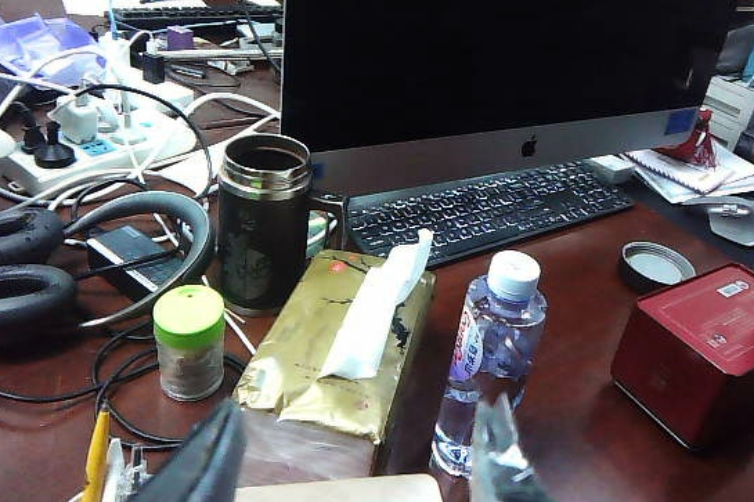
hand move to the yellow pen: 0.150 m to the left, 0.203 m down, 0.126 m forward
the tissue pack at (317,414) lateral displacement: 0.056 m to the left
range to the tissue pack at (317,414): 0.401 m
